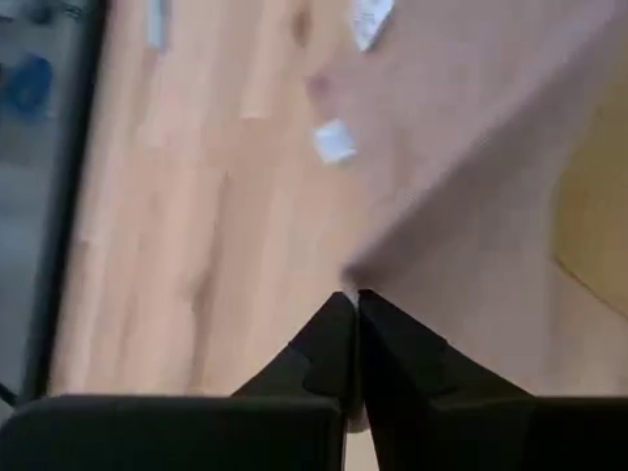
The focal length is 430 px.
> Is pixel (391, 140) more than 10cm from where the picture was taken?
yes
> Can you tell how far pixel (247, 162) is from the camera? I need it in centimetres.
32.7cm
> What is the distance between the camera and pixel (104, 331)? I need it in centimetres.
39.7cm
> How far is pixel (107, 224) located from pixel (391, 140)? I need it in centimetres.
28.1cm
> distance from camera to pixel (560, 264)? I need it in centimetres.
22.7cm
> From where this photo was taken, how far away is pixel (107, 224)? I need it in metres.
0.401m
